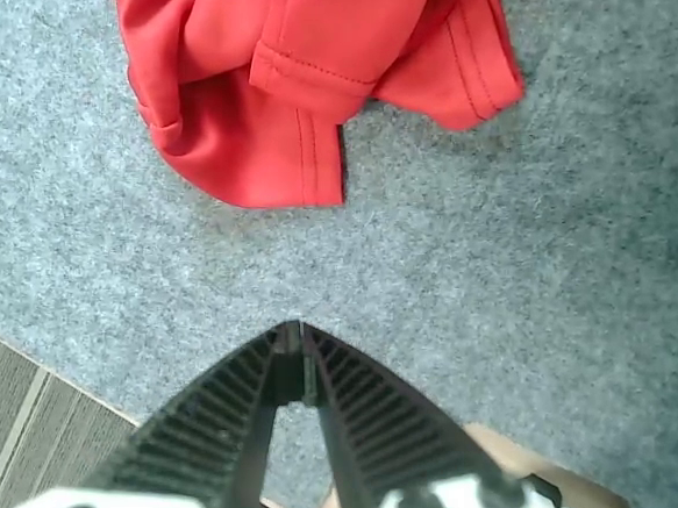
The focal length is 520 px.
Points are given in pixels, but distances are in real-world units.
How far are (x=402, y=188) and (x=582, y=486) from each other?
0.500 feet

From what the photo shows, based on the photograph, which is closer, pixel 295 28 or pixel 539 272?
pixel 295 28

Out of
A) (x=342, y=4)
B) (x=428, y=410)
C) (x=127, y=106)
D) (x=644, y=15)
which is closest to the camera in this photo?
(x=428, y=410)

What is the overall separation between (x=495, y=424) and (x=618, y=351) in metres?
0.061

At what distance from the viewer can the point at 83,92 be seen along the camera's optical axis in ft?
0.816

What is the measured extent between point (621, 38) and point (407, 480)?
0.205 meters

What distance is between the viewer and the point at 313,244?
0.797 feet

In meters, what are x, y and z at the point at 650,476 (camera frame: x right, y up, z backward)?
(0.134, -0.095, -0.228)

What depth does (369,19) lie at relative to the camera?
179 millimetres

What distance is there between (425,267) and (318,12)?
4.54 inches

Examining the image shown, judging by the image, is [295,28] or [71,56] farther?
[71,56]

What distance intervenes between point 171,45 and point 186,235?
0.091m

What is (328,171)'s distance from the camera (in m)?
0.231

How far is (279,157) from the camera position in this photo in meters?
0.234

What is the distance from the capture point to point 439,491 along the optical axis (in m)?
0.074

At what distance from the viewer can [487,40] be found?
0.675 feet

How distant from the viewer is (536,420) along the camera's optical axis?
23.3 centimetres

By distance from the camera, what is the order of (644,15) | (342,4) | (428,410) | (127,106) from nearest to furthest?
(428,410), (342,4), (644,15), (127,106)

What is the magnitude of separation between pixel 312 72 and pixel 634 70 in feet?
0.427

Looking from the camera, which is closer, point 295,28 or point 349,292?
point 295,28

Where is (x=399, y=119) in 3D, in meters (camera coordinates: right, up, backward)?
(0.026, 0.059, -0.228)

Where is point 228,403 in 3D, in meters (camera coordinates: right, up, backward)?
(-0.021, -0.028, -0.098)

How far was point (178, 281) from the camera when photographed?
10.10 inches
